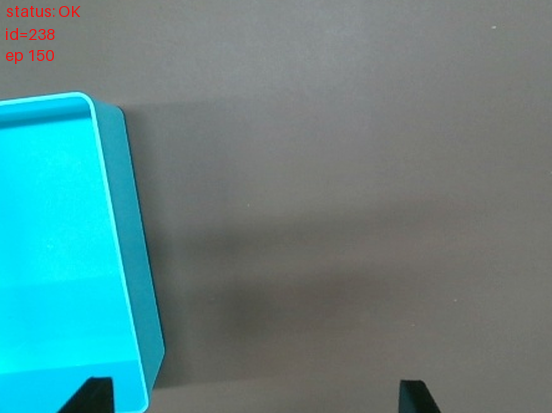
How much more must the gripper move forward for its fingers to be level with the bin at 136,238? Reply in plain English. The bin at 136,238 lies ahead of the gripper tips, along the gripper axis, by 342 mm.
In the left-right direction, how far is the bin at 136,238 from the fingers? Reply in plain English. To be in line with the bin at 136,238, the fingertips should slide 150 mm to the left.
